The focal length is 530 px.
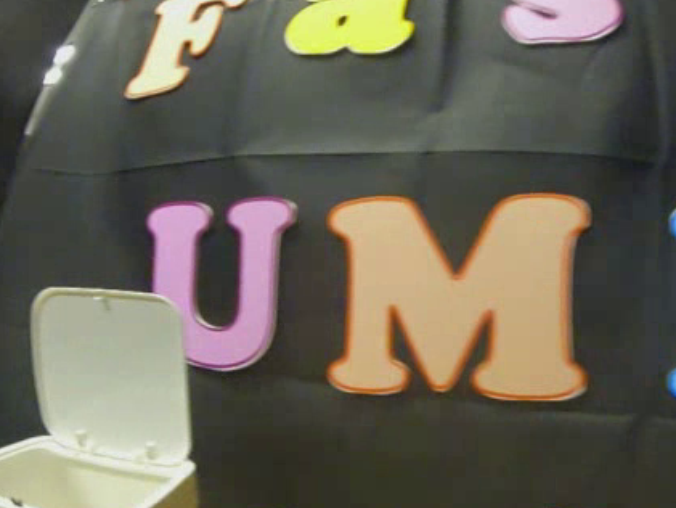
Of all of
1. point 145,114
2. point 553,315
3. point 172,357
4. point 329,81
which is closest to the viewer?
point 172,357

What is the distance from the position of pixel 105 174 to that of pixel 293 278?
0.560m

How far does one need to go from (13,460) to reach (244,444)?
0.397m

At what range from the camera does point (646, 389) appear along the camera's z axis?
0.537 m

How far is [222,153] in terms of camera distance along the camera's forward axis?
2.943ft

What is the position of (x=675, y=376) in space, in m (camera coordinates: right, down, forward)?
(0.400, 0.154, 0.522)

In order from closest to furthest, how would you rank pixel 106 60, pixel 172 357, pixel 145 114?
pixel 172 357 < pixel 145 114 < pixel 106 60

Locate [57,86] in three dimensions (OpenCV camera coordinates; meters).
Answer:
(-0.798, -0.561, 1.271)

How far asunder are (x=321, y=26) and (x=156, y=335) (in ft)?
2.307

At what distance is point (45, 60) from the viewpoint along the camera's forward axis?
1276mm

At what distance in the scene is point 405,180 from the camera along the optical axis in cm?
72.9

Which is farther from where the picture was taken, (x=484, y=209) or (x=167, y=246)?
(x=167, y=246)

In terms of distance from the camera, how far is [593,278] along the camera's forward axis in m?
0.594

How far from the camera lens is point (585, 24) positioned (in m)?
0.686

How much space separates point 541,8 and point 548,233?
0.439 meters

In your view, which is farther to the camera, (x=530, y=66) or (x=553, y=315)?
(x=530, y=66)

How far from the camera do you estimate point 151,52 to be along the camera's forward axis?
110.3 cm

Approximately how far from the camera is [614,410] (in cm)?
55.0

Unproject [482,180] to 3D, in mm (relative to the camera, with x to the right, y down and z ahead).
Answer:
(188, -115, 680)

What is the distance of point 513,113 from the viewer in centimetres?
68.9

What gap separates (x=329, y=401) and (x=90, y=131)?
895 millimetres

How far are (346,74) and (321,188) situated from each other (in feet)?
0.780

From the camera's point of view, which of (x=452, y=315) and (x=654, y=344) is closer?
(x=654, y=344)
